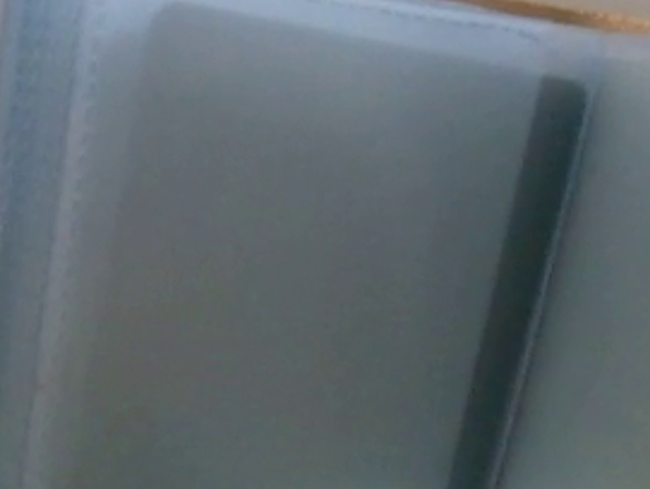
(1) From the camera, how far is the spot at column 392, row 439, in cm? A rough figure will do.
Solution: 12 cm.
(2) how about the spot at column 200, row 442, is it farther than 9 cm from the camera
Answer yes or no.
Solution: Yes.
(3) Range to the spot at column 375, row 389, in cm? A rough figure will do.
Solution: 12 cm.
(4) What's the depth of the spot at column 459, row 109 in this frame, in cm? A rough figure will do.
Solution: 12 cm.
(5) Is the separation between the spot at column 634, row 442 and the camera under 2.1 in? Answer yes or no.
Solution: No.
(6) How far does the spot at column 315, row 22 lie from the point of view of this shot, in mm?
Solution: 106 mm.
